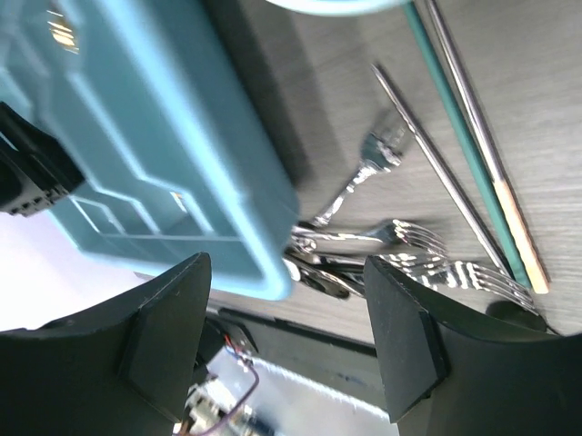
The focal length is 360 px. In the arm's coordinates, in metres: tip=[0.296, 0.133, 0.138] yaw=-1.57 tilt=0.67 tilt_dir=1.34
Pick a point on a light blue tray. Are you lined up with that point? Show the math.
Light blue tray: pixel (148, 108)
Spot straight below the gripper: (406, 146)
Gap right in the picture ≈ -0.202 m
Gap up in the picture ≈ -0.017 m (as if seen from straight overhead; perspective puts the point's pixel above the landing spot)
Picture right, in the arm's axes = (cos(yaw), sin(yaw)) = (cos(-1.57), sin(-1.57)) = (0.001, -1.000)
Picture up, in the arm's axes = (-sin(yaw), cos(yaw)) = (1.000, 0.001)
Move = gap right * picture right + gap up * picture up = -0.202 * (0.001, -1.000) + (-0.017) * (1.000, 0.001) = (-0.017, 0.202) m
New position = tip + move = (0.296, 0.133) + (-0.017, 0.202) = (0.279, 0.335) m
Distance to move = sqrt((-0.017)^2 + 0.202^2) = 0.203 m
Lined up (within 0.02 m)? 0.203 >= 0.02, so no
